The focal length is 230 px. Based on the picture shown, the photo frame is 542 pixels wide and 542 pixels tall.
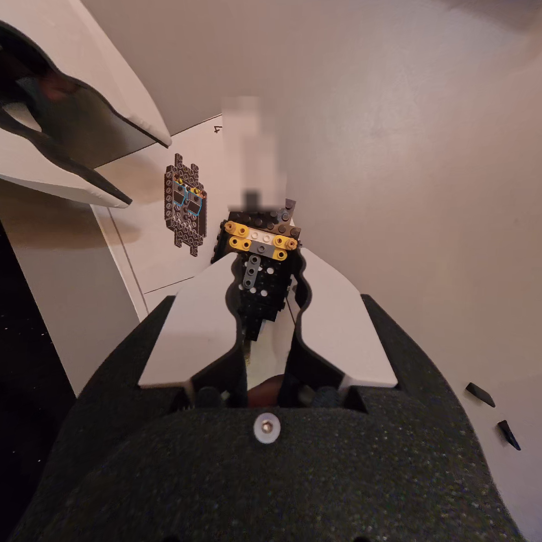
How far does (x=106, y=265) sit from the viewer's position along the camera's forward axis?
0.539 feet

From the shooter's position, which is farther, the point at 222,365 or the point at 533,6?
the point at 533,6

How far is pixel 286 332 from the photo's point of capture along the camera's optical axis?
16.2 cm

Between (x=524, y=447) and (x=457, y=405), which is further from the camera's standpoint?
(x=524, y=447)

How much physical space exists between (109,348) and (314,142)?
0.208 meters

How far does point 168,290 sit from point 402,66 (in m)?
0.214

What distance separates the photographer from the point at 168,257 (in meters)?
0.162

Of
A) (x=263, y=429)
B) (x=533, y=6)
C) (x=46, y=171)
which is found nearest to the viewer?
(x=263, y=429)

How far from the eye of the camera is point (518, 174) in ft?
0.480

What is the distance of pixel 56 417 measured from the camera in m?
0.175

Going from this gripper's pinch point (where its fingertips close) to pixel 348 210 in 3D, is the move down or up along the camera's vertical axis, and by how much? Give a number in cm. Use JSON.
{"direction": "up", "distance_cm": 3.1}

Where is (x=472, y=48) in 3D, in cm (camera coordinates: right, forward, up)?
(12.5, 14.1, 13.8)

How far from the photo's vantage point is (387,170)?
0.150 meters

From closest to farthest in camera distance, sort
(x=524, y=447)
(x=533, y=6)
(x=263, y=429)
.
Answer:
(x=263, y=429)
(x=533, y=6)
(x=524, y=447)

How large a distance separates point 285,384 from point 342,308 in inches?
4.07

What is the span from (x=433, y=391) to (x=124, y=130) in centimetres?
21.4

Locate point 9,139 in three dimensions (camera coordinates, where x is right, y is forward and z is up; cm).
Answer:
(-10.9, 9.5, 5.5)

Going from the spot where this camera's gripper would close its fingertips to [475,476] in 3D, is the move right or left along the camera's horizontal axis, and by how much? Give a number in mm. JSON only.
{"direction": "right", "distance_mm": 42}

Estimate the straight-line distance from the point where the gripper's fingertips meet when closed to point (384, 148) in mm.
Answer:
104

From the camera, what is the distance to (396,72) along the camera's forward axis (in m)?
0.144

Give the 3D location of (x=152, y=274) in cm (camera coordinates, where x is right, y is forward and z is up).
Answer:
(-8.5, 16.3, -0.3)

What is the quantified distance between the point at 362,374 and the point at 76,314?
7.85 inches

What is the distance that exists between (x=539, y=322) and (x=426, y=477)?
0.189 meters

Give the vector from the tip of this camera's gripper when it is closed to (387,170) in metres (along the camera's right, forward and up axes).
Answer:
(0.078, 0.006, 0.057)

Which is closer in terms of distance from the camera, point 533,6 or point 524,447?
point 533,6

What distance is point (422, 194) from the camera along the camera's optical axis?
150 millimetres

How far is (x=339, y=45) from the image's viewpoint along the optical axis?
0.144m
